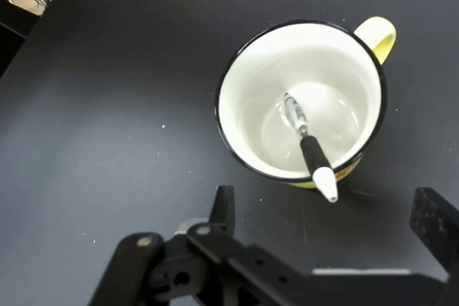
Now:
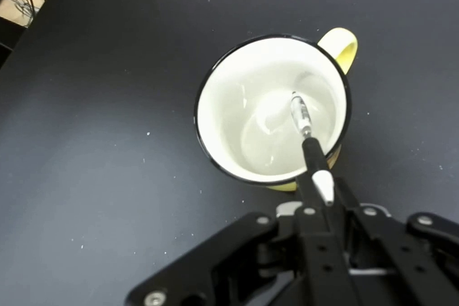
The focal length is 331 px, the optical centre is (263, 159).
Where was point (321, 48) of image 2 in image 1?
[357, 37]
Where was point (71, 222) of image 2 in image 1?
[83, 216]
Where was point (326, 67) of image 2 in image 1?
[361, 58]
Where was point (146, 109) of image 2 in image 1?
[161, 101]
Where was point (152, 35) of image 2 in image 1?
[169, 25]
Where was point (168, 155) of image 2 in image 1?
[183, 149]
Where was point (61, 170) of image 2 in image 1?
[74, 163]
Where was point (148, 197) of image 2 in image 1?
[163, 193]
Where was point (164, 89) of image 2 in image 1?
[181, 80]
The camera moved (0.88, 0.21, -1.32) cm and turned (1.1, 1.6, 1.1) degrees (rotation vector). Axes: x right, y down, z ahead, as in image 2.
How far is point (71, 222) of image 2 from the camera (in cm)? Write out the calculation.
In image 1: (83, 216)
Lens distortion: small
With the camera's turn undone = (83, 216) rotated by (-1.1, -1.6, -1.1) degrees = (71, 227)
Disparity in y = 227 - 222 = 5 px, too small to triangulate
Depth: about 31.5 cm
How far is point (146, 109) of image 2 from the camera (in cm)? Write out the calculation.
In image 1: (161, 101)
Lens distortion: small
With the camera's turn undone = (161, 101) rotated by (-1.1, -1.6, -1.1) degrees = (150, 109)
Disparity in x = 150 - 146 = 4 px, too small to triangulate
Depth: about 32.1 cm
